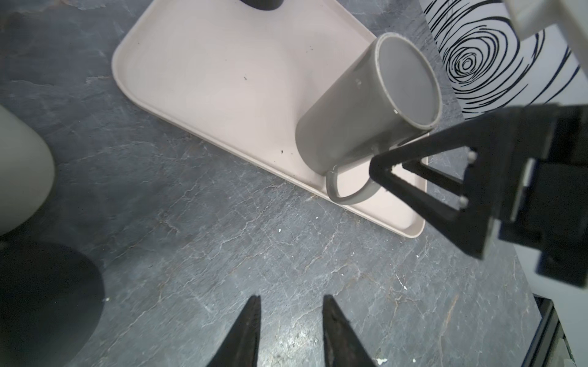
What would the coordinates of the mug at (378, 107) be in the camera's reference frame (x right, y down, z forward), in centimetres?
(6.2, -5.3, 14.6)
